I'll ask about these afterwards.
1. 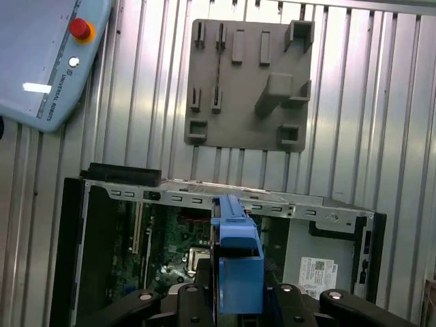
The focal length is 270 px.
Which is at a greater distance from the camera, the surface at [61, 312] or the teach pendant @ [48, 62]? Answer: The teach pendant @ [48, 62].
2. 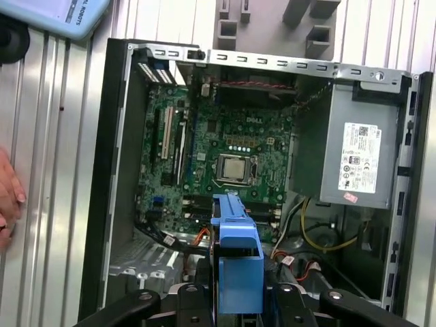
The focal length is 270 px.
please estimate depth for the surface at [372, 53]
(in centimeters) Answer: 46.2 cm.
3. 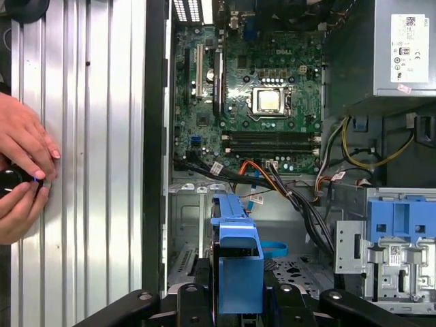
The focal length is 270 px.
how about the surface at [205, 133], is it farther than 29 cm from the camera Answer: Yes.
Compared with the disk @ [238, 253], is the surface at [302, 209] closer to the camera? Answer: No.
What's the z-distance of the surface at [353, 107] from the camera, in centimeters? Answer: 37.1 cm.
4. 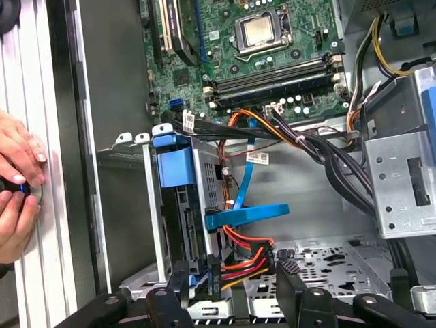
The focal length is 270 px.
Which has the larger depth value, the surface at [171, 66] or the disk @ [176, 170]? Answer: The surface at [171, 66].
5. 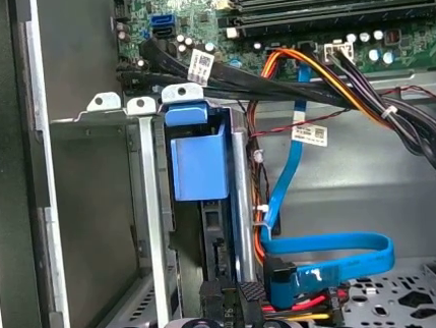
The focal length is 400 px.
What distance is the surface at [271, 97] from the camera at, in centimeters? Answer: 24.4 cm.
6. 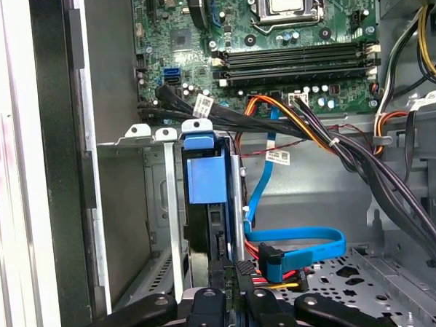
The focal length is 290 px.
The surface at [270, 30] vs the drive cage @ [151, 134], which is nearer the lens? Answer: The drive cage @ [151, 134].
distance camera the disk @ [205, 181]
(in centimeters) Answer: 16.6 cm.
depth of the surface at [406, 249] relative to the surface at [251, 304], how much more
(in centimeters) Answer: 16.3 cm.
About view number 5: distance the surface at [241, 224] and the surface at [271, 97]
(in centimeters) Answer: 9.6 cm.
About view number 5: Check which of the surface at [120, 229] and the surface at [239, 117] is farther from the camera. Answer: The surface at [120, 229].
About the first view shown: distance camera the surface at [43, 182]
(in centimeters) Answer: 48.1 cm.
